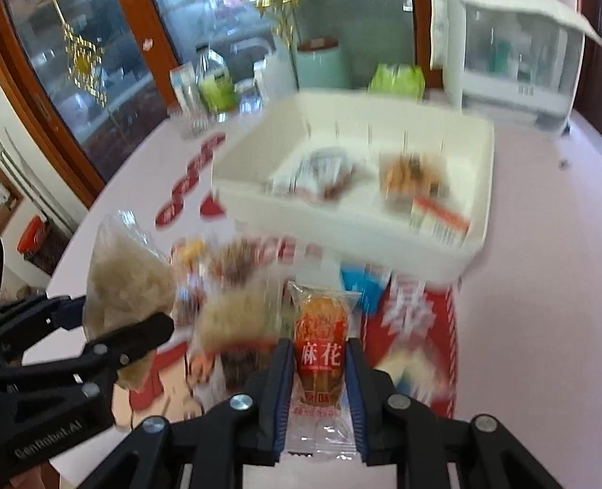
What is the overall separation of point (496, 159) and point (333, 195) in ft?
0.945

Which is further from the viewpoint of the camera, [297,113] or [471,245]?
[297,113]

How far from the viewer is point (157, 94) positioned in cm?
159.3

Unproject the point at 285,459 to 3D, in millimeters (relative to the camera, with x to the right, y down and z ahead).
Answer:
(-17, 192, 209)

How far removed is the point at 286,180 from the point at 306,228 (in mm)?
152

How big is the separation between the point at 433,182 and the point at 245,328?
264 millimetres

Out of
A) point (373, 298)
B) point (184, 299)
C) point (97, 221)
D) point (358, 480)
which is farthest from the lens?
point (97, 221)

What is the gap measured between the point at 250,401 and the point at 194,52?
818mm

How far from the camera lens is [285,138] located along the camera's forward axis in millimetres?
454

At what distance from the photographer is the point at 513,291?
0.836 ft

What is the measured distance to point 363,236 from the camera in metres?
0.267

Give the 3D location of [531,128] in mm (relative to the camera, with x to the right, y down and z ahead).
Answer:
(445, -245, 403)

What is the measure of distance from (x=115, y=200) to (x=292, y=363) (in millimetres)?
633

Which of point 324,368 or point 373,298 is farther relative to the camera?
point 373,298

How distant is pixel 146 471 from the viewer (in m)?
0.043

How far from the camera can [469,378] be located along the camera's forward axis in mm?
216

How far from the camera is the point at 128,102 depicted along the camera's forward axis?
1362mm

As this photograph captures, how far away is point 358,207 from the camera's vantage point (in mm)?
367

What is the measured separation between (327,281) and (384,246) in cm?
6.3

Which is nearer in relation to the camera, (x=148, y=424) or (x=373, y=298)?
(x=148, y=424)

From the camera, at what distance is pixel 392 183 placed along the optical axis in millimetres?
336

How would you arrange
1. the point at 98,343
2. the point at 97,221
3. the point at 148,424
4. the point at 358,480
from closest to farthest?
the point at 148,424, the point at 98,343, the point at 358,480, the point at 97,221

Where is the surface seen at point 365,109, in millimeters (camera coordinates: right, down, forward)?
(97, -212, 409)
